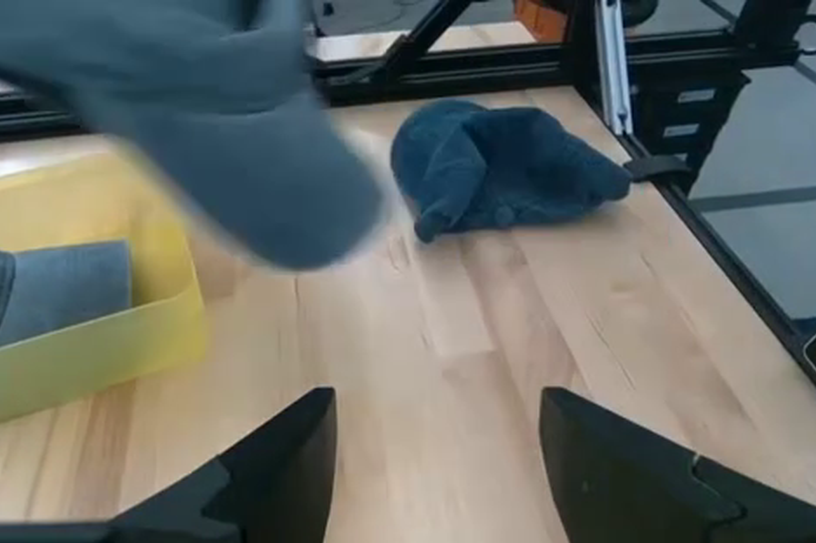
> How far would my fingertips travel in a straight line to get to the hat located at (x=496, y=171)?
~42.6 centimetres
